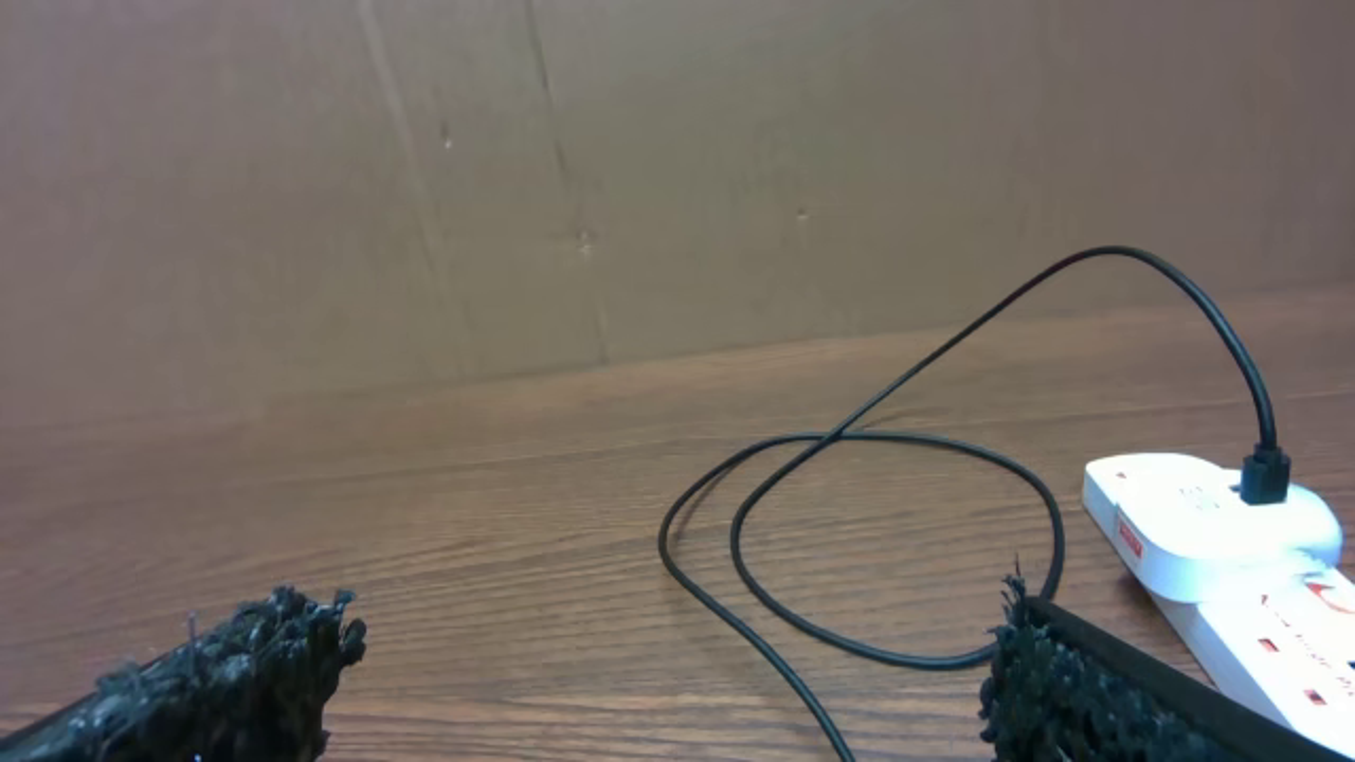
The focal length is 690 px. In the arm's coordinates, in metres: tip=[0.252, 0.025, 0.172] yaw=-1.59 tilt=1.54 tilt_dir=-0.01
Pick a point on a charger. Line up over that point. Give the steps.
Charger: pixel (1216, 530)
Going straight down, the gripper lands: below the picture
Gap right in the picture ≈ 0.189 m
Gap up in the picture ≈ 0.142 m
Picture right, in the arm's axes = (cos(yaw), sin(yaw)) = (cos(-1.59), sin(-1.59)) = (-0.019, -1.000)
Picture up, in the arm's axes = (-sin(yaw), cos(yaw)) = (1.000, -0.019)
Move = gap right × picture right + gap up × picture up = 0.189 × (-0.019, -1.000) + 0.142 × (1.000, -0.019) = (0.138, -0.192) m
Goal = tip + move = (0.252, 0.025) + (0.138, -0.192) = (0.390, -0.167) m
Distance to move = √(0.138² + (-0.192)²) = 0.236 m
Lined up already (within 0.02 m)? 0.236 ≥ 0.02, so no
